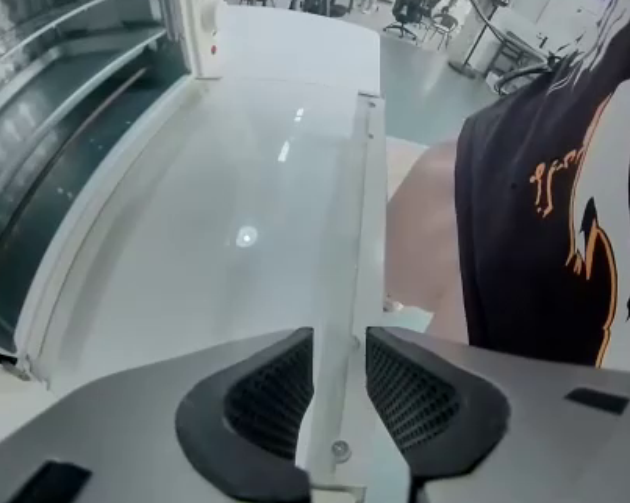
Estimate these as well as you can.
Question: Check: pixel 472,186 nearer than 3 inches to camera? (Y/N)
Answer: N.

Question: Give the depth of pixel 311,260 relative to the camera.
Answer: From the lens, pixel 311,260 is about 6.3 inches away.

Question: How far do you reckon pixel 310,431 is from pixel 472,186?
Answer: The direct distance between pixel 310,431 and pixel 472,186 works out to 9.3 inches.

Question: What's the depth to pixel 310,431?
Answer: Along the camera's viewing axis, pixel 310,431 is 5.4 inches out.

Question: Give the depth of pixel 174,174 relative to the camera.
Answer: The z-distance from the camera to pixel 174,174 is 7.3 inches.

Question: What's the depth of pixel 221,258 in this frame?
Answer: From the lens, pixel 221,258 is about 6.3 inches away.

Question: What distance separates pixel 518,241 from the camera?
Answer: Seen from the camera, pixel 518,241 lies at a depth of 5.0 inches.

